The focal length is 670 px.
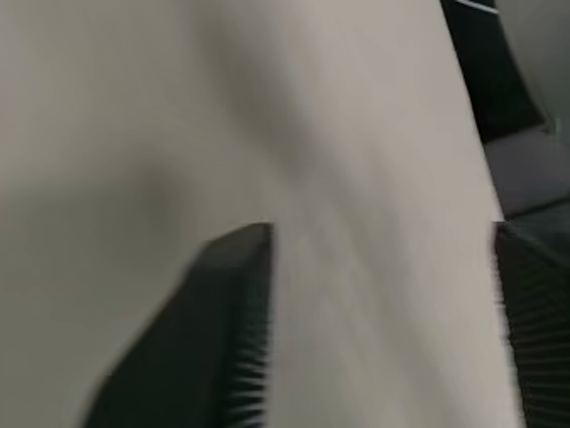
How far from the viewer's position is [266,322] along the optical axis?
0.090 m

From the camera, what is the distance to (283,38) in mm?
257

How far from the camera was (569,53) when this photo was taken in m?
0.106

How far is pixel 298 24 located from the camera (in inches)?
10.92

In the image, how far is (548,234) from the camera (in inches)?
3.61

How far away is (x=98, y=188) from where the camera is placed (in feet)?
0.457

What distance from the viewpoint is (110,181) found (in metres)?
0.143

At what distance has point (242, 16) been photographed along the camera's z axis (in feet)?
0.764
